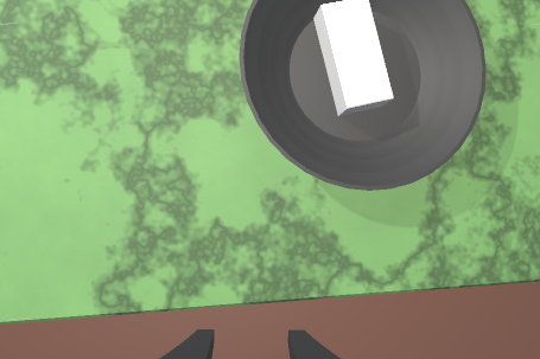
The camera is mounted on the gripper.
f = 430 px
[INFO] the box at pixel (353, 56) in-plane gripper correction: 3 inches to the right; 5 inches up
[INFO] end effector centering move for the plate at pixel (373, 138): 4 inches to the right; 2 inches up
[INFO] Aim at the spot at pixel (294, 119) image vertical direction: Up
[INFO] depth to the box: 12 inches
